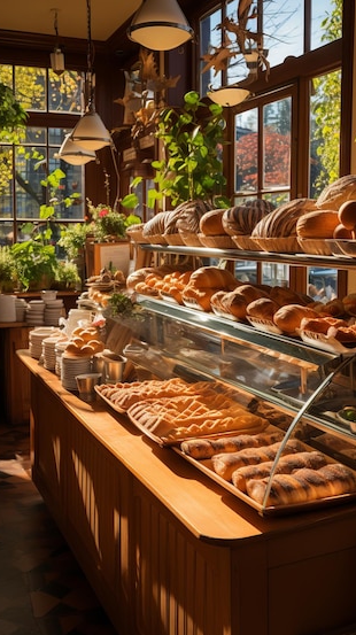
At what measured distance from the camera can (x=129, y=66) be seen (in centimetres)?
766

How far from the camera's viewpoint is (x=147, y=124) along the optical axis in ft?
18.1

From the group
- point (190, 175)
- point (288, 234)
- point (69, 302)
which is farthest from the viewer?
point (69, 302)

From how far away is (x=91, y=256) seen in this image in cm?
643

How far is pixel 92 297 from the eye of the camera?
4392mm

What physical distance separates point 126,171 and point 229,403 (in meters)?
4.22

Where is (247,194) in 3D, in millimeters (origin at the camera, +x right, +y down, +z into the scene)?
(511, -904, 5181)

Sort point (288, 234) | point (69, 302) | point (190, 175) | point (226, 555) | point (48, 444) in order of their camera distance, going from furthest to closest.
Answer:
point (69, 302) > point (190, 175) > point (48, 444) > point (288, 234) > point (226, 555)

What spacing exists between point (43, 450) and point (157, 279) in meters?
1.41

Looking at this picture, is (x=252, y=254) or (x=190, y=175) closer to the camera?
(x=252, y=254)

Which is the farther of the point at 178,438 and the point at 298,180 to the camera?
the point at 298,180

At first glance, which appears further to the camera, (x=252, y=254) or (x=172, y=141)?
(x=172, y=141)

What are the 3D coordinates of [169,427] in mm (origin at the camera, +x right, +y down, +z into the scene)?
(-32, 405, 2610)

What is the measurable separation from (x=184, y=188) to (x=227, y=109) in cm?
88

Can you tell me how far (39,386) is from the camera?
4359 millimetres

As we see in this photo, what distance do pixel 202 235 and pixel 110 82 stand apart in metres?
5.49

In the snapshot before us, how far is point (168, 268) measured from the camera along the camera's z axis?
153 inches

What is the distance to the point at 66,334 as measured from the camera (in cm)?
444

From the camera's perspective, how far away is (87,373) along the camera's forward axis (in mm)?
3737

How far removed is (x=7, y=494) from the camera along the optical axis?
15.3ft

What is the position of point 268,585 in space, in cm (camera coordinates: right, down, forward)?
(24, 72, 192)

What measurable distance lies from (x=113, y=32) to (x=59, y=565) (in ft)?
18.1

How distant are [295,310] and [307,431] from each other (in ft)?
1.28
